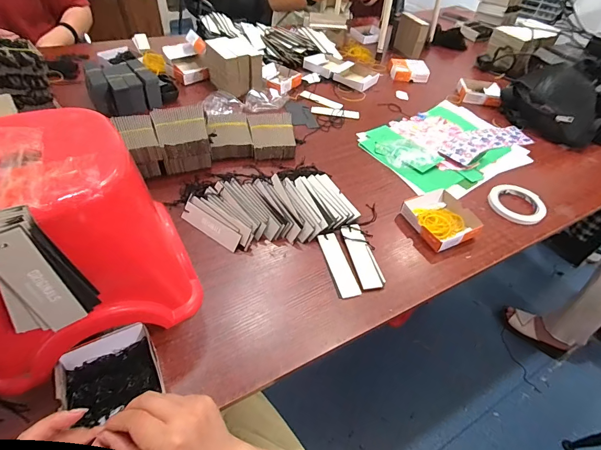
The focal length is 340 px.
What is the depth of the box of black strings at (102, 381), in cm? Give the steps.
Opposite edges: (57, 400), (155, 352)
Real size ~ 13.1 cm
Size in the image = sqrt((155 - 57)**2 + (400 - 352)**2) = 109 px
Distance from the camera = focal length * real size / size in the image = 340 * 13.1 / 109 = 40.9 cm
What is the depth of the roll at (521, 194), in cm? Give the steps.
Opposite edges: (488, 193), (545, 216)
Real size ~ 12.7 cm
Size in the image = sqrt((545 - 488)**2 + (216 - 193)**2) = 61 px
Distance from the camera = focal length * real size / size in the image = 340 * 12.7 / 61 = 70.8 cm
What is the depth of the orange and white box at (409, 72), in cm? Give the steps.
Opposite edges: (388, 69), (430, 72)
Real size ~ 13.4 cm
Size in the image = sqrt((430 - 388)**2 + (72 - 69)**2) = 42 px
Distance from the camera = focal length * real size / size in the image = 340 * 13.4 / 42 = 108.5 cm
